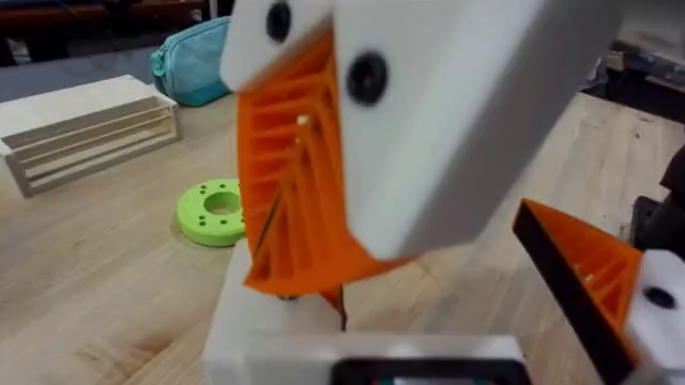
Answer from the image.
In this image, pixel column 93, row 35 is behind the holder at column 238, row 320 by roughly 1.192 m.
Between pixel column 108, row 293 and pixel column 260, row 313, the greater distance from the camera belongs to pixel column 108, row 293.
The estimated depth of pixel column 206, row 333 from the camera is 0.303 m.
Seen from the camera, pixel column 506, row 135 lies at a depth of 0.074 m.
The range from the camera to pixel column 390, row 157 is 0.079 m.
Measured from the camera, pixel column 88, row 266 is 0.338 m away.
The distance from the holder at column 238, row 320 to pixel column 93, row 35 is 1.540 m.
